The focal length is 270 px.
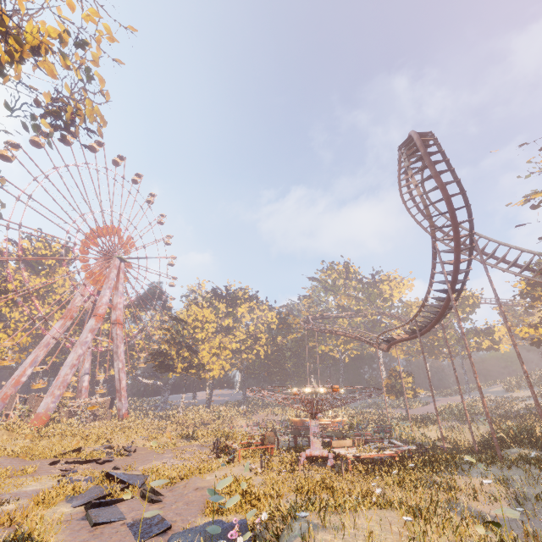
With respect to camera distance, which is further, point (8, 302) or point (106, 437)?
point (8, 302)

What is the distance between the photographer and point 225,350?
4859cm

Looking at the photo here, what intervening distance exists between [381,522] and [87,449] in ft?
71.2

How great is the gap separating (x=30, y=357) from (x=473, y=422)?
58.5 meters

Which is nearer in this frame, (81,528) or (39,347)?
(81,528)

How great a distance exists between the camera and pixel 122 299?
4847cm

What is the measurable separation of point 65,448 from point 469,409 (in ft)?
151

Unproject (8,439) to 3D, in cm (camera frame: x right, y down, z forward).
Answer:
(-2368, 1519, 2448)

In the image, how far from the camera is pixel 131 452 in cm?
2019

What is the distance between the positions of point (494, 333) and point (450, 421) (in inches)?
989

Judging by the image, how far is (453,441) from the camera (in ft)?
82.3

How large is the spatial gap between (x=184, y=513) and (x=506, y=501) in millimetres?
10824

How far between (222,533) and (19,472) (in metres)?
13.2

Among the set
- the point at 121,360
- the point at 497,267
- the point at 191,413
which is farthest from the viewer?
the point at 191,413

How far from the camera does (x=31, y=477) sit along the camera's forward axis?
1342 centimetres

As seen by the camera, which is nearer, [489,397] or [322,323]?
[489,397]

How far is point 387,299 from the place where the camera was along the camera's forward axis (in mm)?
69375

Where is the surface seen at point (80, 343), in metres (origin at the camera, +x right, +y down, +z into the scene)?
(-27.48, 10.42, 39.00)

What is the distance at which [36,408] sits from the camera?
112 feet

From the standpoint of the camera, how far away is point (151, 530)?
7836 millimetres

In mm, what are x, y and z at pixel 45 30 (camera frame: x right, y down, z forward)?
(-12193, -13016, 14641)

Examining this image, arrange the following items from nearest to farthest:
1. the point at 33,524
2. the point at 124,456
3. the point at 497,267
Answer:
the point at 33,524, the point at 124,456, the point at 497,267

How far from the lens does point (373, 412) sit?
48.9 meters
